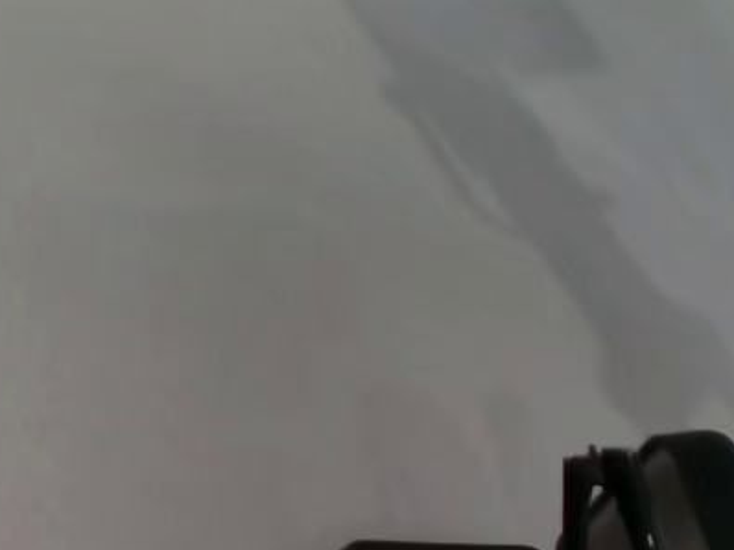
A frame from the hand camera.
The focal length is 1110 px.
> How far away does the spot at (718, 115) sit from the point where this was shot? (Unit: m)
About 0.536 m.
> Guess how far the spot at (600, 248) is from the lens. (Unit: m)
Estimated at 0.401 m.
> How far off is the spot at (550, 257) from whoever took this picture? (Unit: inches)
14.8 in from the camera.
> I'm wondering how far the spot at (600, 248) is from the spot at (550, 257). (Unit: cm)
Around 3.4 cm, point to point.
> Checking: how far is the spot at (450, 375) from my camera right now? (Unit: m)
It's roughly 0.309 m from the lens.
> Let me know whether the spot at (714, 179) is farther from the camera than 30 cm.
Yes
